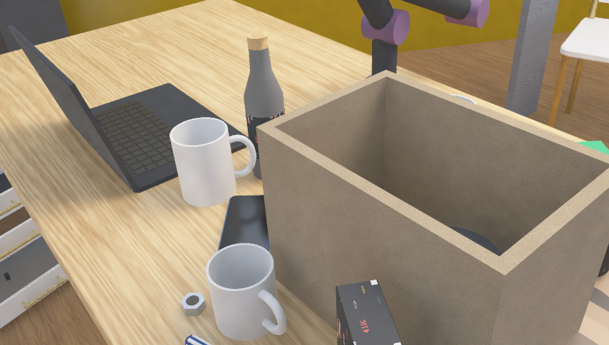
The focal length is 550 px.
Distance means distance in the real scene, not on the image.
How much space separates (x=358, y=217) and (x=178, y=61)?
93.7cm

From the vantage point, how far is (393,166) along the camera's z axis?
73.1cm

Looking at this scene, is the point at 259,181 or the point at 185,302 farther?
the point at 259,181

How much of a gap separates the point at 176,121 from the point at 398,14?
1.488 ft

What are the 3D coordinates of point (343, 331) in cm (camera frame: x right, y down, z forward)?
(3.2, 12.9, 45.1)

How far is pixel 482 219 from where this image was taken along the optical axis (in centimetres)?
64.5

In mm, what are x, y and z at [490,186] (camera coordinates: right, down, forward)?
(206, 16, 615)

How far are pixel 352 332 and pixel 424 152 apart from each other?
31.3 centimetres

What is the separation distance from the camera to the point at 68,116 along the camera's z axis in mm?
1032

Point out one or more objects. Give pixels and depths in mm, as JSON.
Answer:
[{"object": "mug", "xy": [246, 303], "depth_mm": 597}, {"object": "laptop", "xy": [126, 123], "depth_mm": 1051}, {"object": "nut", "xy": [192, 300], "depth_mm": 677}]

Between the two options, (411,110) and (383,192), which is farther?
(411,110)

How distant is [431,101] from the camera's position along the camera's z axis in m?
0.633

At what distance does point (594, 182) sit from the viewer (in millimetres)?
475

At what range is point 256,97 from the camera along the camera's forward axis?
80.9 centimetres

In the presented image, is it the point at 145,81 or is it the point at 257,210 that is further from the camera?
the point at 145,81

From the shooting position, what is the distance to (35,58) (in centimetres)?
88.6

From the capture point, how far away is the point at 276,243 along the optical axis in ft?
2.171

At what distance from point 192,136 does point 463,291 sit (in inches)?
21.28
